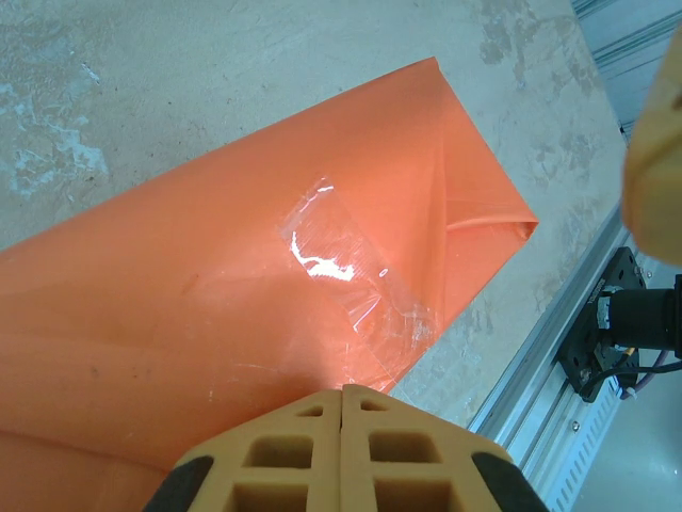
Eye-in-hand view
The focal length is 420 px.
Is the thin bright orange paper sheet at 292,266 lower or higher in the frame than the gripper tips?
The thin bright orange paper sheet at 292,266 is higher in the frame.
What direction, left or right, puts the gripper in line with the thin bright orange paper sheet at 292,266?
Looks like left.
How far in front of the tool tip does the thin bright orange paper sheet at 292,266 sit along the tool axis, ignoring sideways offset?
Something like 0.3 in.
